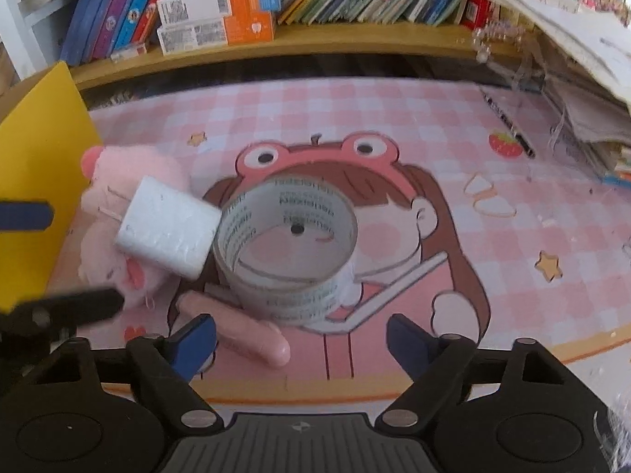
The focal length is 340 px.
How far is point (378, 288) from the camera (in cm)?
20.8
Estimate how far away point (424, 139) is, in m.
0.291
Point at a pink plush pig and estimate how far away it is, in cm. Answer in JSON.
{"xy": [117, 169], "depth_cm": 18.2}
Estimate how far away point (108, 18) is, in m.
0.355
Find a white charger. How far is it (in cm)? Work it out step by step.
Position in the image: (168, 227)
Opposite edges: (154, 262), (184, 192)
Apparent span = √((184 - 154)² + (262 - 192)²) = 76 px
Real span ≈ 4.0 cm
Distance from the camera = focal length · real span / apparent span = 340 · 4.0 / 76 = 17.9 cm
